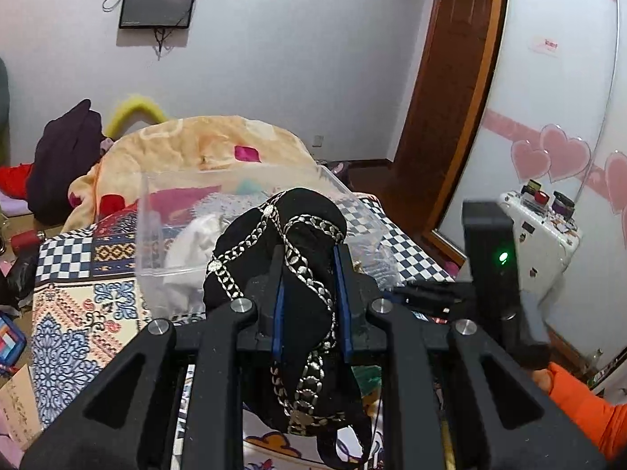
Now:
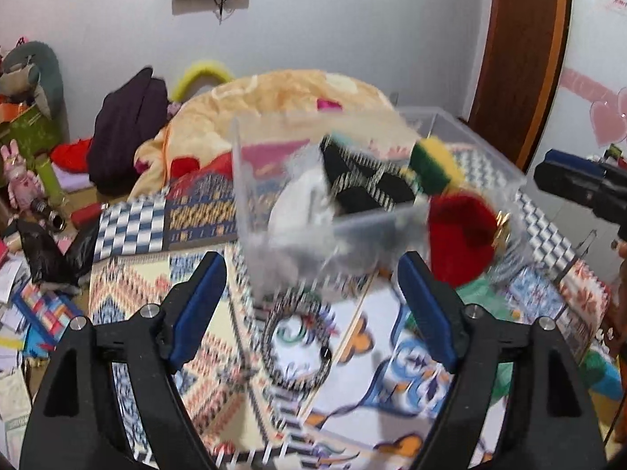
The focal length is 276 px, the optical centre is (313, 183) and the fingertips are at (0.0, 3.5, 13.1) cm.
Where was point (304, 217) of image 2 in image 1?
[186, 258]
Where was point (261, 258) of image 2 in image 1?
[158, 289]
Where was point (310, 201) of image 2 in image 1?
[193, 245]
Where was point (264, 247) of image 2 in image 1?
[160, 281]
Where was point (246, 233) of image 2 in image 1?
[141, 270]
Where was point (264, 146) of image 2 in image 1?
[180, 190]
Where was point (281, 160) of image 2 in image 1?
[192, 205]
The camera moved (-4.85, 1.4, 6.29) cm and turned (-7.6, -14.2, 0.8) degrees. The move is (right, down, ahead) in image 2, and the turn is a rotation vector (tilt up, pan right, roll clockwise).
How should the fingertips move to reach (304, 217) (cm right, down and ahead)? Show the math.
Match in image 1: (186, 258)
Lens distortion: too large to triangulate
Estimated depth ~ 20.2 cm
Right of the camera = (x - centre x) * depth / focal length = (304 - 313) * 20.2 / 276 = -0.7 cm
Down from the camera = (y - centre y) * depth / focal length = (217 - 183) * 20.2 / 276 = 2.5 cm
From the fingertips = (right, down, depth) - fingertips = (-0.7, 2.5, 20.2) - (0.0, 3.5, 13.1) = (-0.7, -1.0, 7.1) cm
Would the fingertips close on that exact spot? no
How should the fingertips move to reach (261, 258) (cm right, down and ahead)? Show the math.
Match in image 1: (158, 289)
Lens distortion: too large to triangulate
Estimated depth ~ 15.7 cm
Right of the camera ~ -3.1 cm
Down from the camera ~ 4.4 cm
From the fingertips = (right, down, depth) - fingertips = (-3.1, 4.4, 15.7) - (0.0, 3.5, 13.1) = (-3.1, 0.9, 2.6) cm
Would the fingertips close on that exact spot? no
